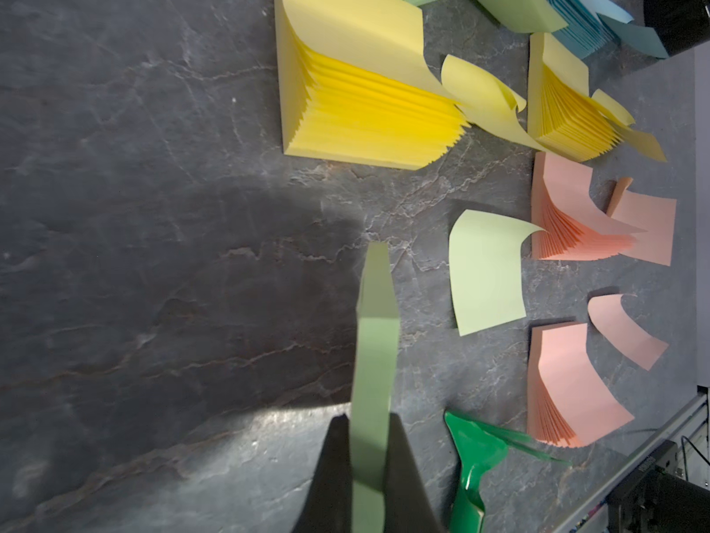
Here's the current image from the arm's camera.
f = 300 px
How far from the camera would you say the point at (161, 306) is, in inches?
4.2

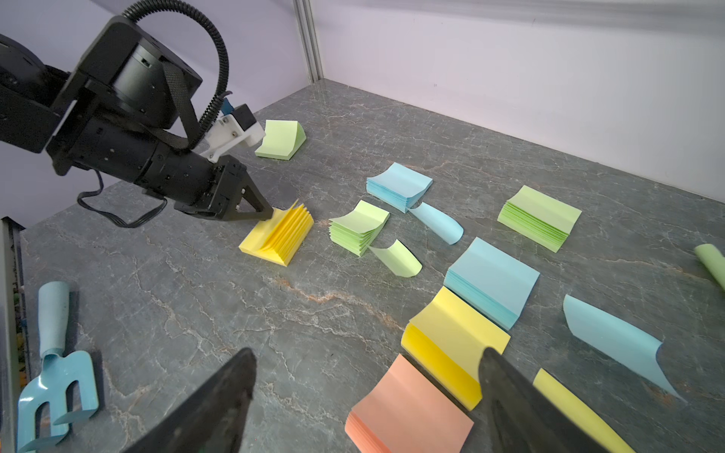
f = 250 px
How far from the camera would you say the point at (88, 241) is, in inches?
15.9

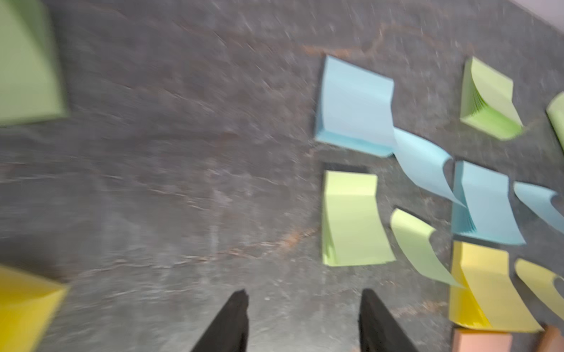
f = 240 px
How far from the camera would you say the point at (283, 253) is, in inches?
8.0

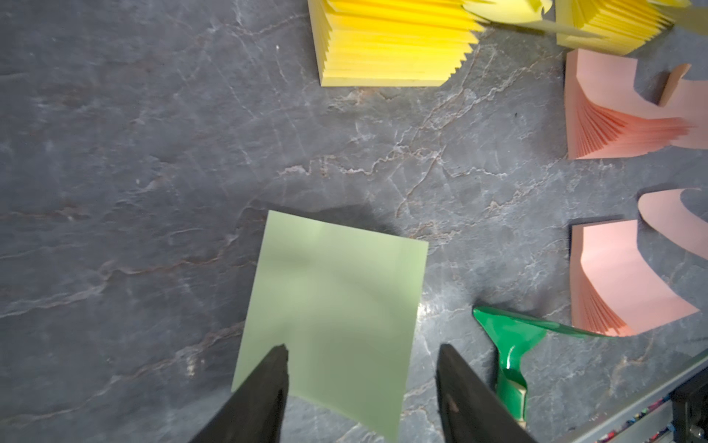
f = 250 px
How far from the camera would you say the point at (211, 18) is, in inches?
4.5

